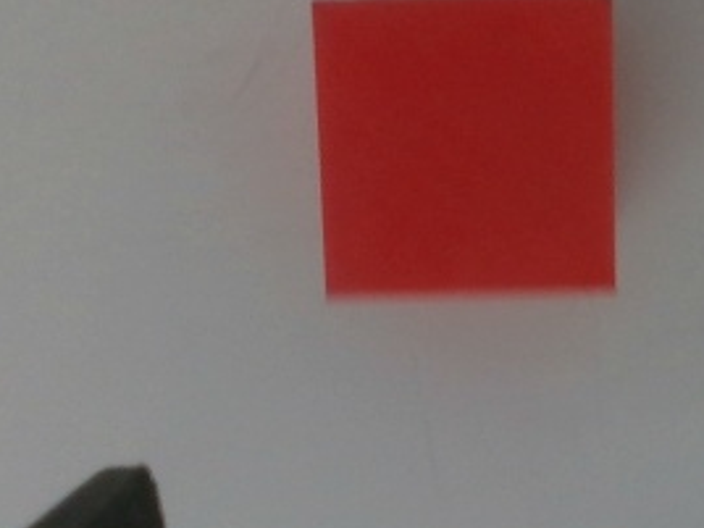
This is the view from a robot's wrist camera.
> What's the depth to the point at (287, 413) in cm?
~25.4 cm.
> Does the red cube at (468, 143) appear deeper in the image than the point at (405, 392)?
No.
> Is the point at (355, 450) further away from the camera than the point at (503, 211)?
Yes.
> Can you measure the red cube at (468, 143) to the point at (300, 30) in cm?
~7.0 cm.
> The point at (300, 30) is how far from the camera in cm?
~24.4 cm.
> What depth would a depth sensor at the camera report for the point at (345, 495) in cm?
~25.5 cm.
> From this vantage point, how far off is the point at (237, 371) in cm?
~25.4 cm.
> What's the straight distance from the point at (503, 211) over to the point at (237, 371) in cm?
~8.8 cm.
